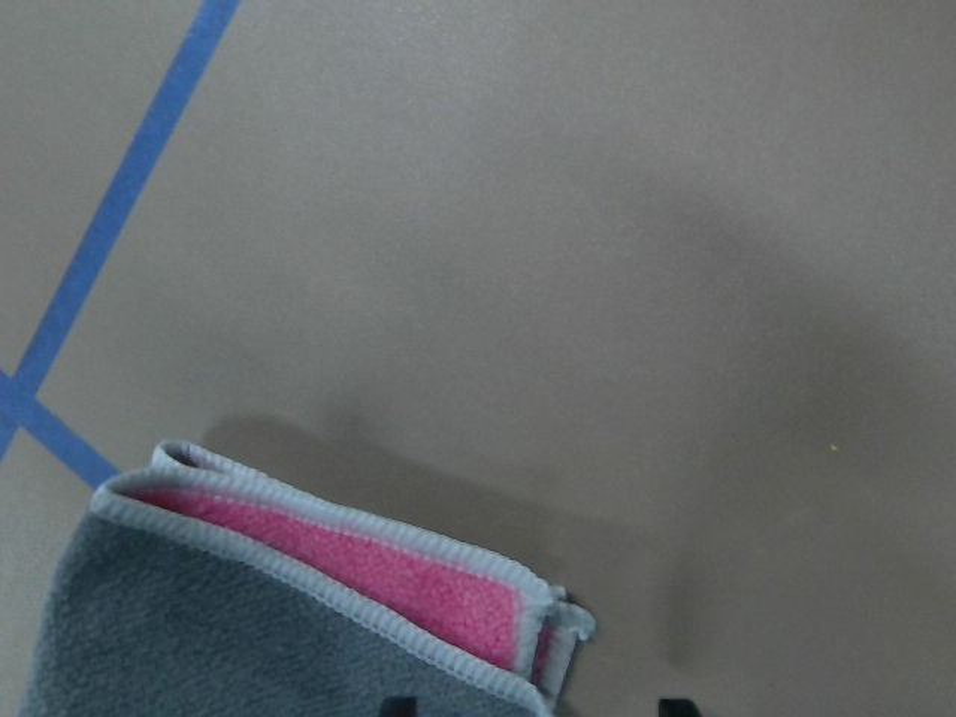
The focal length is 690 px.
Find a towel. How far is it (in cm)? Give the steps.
Position in the image: (217, 590)
Opposite edges: (54, 579), (542, 579)
Span in pixels = 542 − 54 = 488 px
Real span ≈ 11.3 cm
Distance from the camera = focal length × real span / span in pixels = 690 × 11.3 / 488 = 16.0 cm
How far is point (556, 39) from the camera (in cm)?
16.4
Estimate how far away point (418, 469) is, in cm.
17.5
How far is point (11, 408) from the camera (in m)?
0.207
